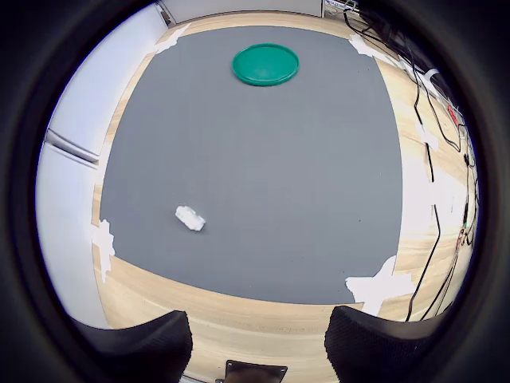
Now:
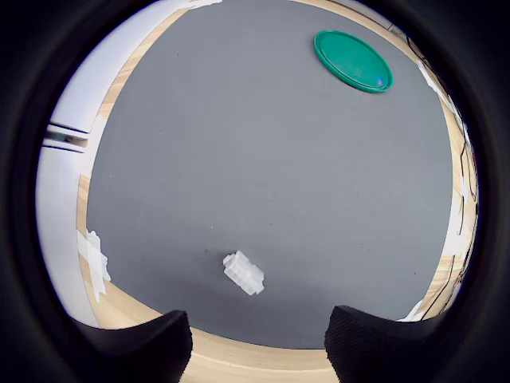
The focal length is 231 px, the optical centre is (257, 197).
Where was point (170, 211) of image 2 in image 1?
[151, 190]
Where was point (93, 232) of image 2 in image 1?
[104, 220]
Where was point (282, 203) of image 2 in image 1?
[212, 171]
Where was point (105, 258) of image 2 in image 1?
[112, 236]
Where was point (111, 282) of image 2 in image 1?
[115, 255]
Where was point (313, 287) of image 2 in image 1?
[244, 229]
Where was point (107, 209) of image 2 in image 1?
[114, 200]
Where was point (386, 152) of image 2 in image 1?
[289, 121]
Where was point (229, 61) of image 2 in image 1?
[179, 95]
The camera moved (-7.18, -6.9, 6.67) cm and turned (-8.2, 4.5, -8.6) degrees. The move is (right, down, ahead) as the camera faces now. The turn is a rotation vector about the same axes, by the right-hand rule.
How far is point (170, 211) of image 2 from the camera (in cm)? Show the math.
Same point in image 1: (151, 190)
Lens distortion: too large to triangulate
Depth ~ 15.0 cm
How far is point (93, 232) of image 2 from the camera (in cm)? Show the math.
Same point in image 1: (104, 220)
Lens distortion: too large to triangulate
Depth ~ 15.4 cm
